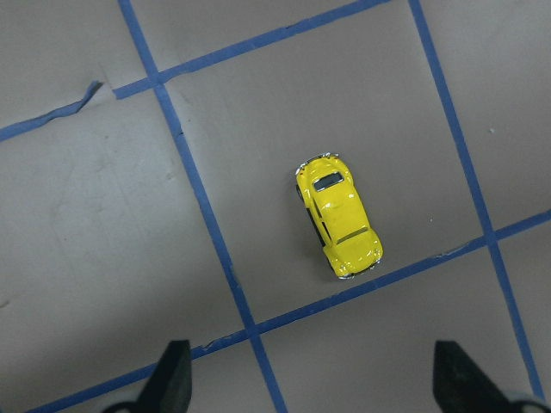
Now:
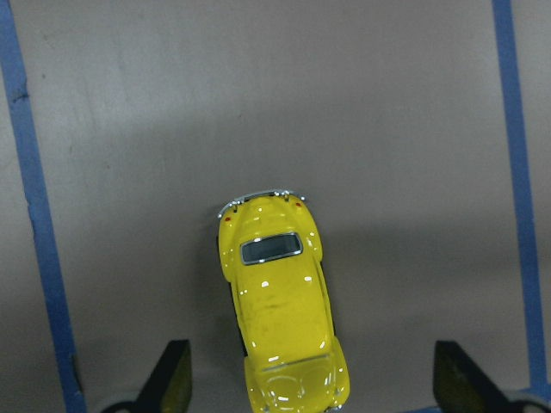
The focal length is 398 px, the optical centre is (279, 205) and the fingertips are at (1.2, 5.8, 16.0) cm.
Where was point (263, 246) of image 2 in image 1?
[323, 181]
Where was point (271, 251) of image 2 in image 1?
[328, 183]
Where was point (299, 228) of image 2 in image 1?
[339, 169]
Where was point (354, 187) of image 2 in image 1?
[362, 143]
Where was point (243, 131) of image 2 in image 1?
[297, 127]
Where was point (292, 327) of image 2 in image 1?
[345, 218]
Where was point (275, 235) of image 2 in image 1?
[328, 174]
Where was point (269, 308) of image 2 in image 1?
[334, 209]
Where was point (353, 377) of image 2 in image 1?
[383, 245]
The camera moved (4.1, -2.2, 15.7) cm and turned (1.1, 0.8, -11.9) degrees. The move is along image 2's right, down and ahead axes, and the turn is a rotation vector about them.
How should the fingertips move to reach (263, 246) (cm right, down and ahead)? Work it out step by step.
Match in image 1: (323, 181)
Lens distortion: small
Corrected for the turn = (323, 181) rotated by (-1.1, -0.8, 11.9) degrees = (321, 198)
Parallax in x = 321 - 263 = 58 px
Pixels from centre = 321 - 279 = 42 px
Depth = (focal length * move right - pixels from centre * move ahead) / parallax = (398 * 4.1 - 42 * 15.7) / 58 = (1631.8 - 659.4) / 58 = 972.4 / 58 = 16.8 cm
Right of the camera = (x - centre x) * depth / focal length = (263 - 279) * 16.8 / 398 = -0.7 cm
Down from the camera = (y - centre y) * depth / focal length = (246 - 205) * 16.8 / 398 = 1.7 cm
Offset = (right, down, depth) - fingertips = (-0.7, 1.7, 16.8) - (1.2, 5.8, 16.0) = (-1.9, -4.1, 0.8) cm
Between the fingers? no
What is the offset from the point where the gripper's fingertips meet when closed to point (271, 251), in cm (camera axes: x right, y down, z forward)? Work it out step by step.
Match in image 1: (328, 183)
Lens distortion: small
Corrected for the turn = (328, 183) rotated by (-1.1, -0.8, 11.9) degrees = (325, 201)
Parallax in x = 325 - 271 = 54 px
Pixels from centre = 325 - 279 = 46 px
Depth = (focal length * move right - pixels from centre * move ahead) / parallax = (398 * 4.1 - 46 * 15.7) / 54 = (1631.8 - 722.2) / 54 = 909.6 / 54 = 16.8 cm
Right of the camera = (x - centre x) * depth / focal length = (271 - 279) * 16.8 / 398 = -0.3 cm
Down from the camera = (y - centre y) * depth / focal length = (251 - 205) * 16.8 / 398 = 1.9 cm
Offset = (right, down, depth) - fingertips = (-0.3, 1.9, 16.8) - (1.2, 5.8, 16.0) = (-1.5, -3.9, 0.8) cm
Between the fingers? no
